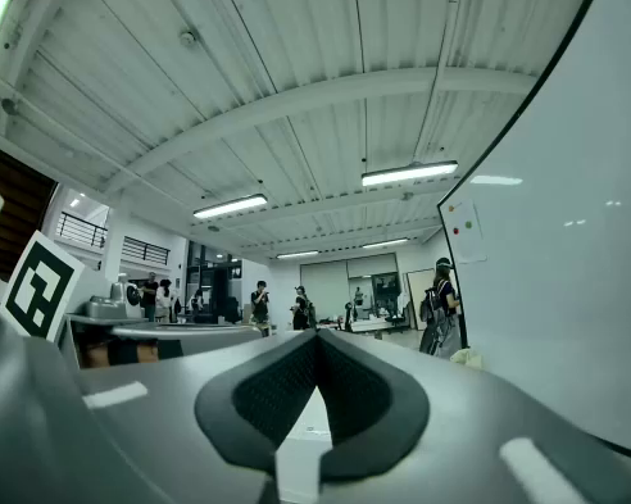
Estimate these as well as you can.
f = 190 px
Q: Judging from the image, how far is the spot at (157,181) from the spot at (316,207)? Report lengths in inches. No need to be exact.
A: Roughly 99 in in a straight line.
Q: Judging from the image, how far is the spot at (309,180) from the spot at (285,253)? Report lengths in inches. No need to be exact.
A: Roughly 95 in in a straight line.
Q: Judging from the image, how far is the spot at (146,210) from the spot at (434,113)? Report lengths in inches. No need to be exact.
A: Roughly 173 in in a straight line.
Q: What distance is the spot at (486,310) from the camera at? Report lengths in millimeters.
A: The camera is 621 mm from the spot at (486,310).
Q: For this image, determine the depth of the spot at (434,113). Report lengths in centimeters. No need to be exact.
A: Looks like 152 cm.
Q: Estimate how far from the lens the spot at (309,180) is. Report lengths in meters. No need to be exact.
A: The camera is 2.63 m from the spot at (309,180).
